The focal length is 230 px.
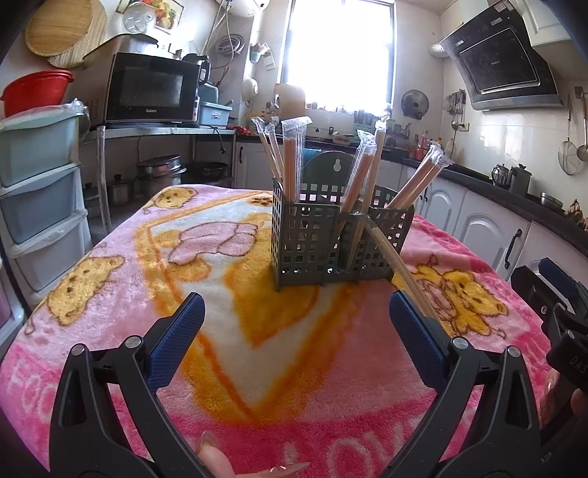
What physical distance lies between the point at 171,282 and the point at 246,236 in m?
0.166

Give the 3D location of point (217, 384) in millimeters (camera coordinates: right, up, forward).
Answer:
(-60, -118, 144)

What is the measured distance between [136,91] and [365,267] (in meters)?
0.877

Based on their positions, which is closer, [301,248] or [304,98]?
[301,248]

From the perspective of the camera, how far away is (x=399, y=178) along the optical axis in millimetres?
1523

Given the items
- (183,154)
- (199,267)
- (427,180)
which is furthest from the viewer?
(183,154)

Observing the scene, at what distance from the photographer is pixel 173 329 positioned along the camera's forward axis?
7.6 cm

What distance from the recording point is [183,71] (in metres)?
0.655

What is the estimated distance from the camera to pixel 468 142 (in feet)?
4.286

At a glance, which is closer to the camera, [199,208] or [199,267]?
[199,267]

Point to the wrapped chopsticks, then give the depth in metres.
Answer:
(399,266), 0.215 metres

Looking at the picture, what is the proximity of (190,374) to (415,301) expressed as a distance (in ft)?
0.717

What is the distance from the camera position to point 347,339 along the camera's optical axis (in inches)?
8.02

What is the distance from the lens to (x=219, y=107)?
126.1 cm

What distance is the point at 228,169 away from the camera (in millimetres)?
1612

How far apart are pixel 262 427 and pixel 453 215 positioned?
1046 millimetres

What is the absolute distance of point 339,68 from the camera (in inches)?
70.93

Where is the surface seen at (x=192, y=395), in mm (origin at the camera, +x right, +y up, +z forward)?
(-78, -123, 129)
